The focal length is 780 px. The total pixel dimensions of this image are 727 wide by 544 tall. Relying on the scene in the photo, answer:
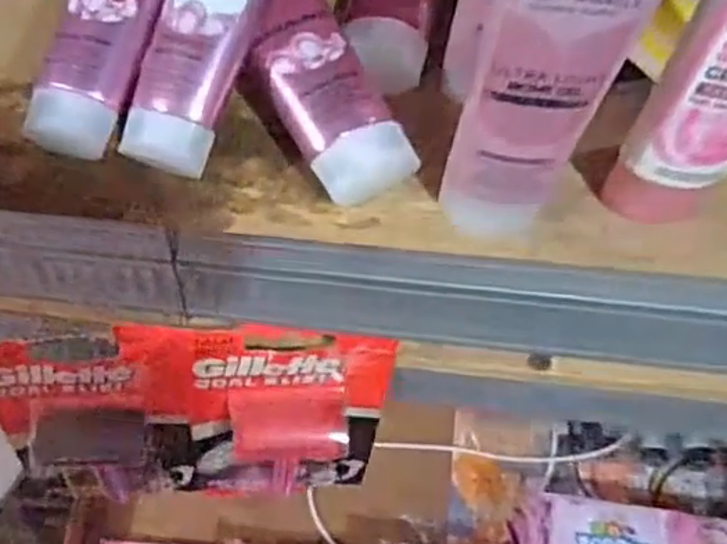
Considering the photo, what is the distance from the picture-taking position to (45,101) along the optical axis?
1.125ft

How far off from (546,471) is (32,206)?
0.548 metres

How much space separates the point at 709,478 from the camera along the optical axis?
2.450 ft

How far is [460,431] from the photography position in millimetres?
755

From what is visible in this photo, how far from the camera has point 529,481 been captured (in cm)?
74.1

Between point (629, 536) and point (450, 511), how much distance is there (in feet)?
0.506

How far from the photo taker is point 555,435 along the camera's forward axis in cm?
75.0

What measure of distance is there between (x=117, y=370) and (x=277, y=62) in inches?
6.17

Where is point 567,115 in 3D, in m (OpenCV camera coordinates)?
(0.072, -0.058, 0.314)

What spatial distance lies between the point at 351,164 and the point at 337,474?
0.525 feet

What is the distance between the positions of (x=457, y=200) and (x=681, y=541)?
0.392 metres

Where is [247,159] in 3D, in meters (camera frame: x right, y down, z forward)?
(-0.057, -0.053, 0.371)

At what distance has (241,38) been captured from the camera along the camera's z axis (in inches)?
13.60

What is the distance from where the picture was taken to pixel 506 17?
28.3 cm

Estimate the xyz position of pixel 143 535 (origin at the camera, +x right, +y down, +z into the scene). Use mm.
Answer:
(-201, 240, 675)

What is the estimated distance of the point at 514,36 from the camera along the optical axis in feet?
0.941

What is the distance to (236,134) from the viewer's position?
38.0cm
